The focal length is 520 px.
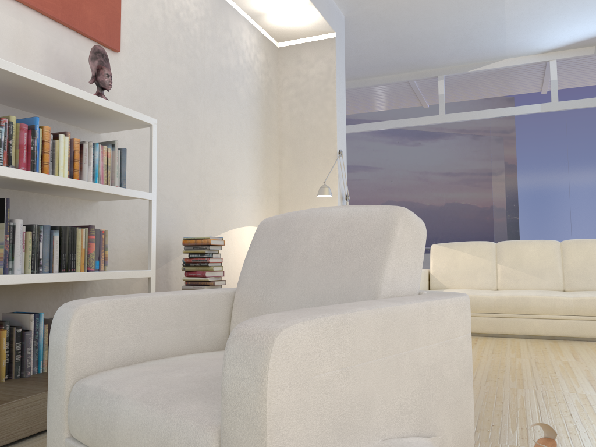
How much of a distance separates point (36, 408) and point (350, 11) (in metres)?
5.40

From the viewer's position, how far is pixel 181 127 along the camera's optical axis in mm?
4219

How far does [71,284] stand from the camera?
311cm

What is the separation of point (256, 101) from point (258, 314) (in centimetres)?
413

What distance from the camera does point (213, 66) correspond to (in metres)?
4.71

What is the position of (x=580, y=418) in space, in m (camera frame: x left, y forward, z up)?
(-1.20, 2.19, -0.83)

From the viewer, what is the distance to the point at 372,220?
5.10 feet

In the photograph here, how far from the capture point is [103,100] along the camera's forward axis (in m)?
2.77

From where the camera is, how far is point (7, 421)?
191 cm

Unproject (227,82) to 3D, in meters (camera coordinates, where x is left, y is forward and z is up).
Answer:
(0.68, 4.93, 1.35)

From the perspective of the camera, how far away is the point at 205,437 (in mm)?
994

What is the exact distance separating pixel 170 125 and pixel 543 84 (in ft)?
22.1

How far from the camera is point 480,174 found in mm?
13858

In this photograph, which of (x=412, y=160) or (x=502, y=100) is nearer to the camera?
(x=412, y=160)

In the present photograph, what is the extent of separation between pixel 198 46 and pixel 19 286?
2.62 meters

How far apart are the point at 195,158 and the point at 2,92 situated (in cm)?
195

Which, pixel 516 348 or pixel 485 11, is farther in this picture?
pixel 485 11

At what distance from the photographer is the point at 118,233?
11.5 feet

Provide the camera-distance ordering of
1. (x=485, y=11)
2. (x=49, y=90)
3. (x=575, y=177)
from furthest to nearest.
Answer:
(x=575, y=177) → (x=485, y=11) → (x=49, y=90)

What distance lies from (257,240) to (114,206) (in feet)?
6.39

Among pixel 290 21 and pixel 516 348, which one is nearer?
pixel 516 348

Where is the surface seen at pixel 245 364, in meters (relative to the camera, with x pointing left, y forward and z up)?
(0.09, 0.92, -0.25)

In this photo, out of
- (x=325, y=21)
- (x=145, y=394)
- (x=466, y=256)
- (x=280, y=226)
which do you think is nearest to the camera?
(x=145, y=394)
